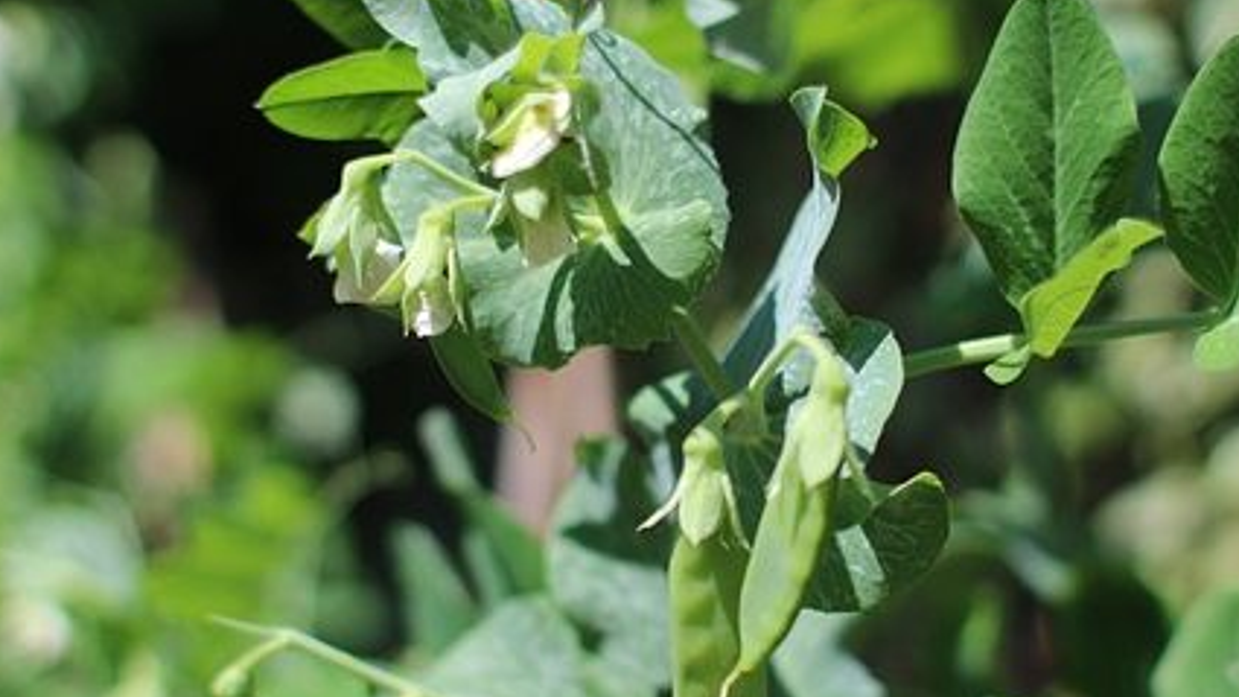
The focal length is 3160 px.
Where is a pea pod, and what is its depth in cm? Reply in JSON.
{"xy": [698, 689], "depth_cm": 45.0}
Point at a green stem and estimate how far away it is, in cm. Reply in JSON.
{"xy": [1100, 333], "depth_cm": 47.3}
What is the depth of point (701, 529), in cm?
43.7
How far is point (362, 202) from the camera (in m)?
0.46
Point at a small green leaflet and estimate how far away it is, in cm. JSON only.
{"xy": [1045, 141], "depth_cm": 47.7}
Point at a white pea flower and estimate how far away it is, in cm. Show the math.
Pixel: (427, 278)
Edges: (421, 336), (438, 211)
Size in the image = sqrt((438 - 421)**2 + (336 - 211)**2) = 126 px
True size ~ 1.8 cm
Depth = focal length * true size / size in the image = 3160 * 1.8 / 126 = 45.1 cm
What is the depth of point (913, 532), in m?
0.45
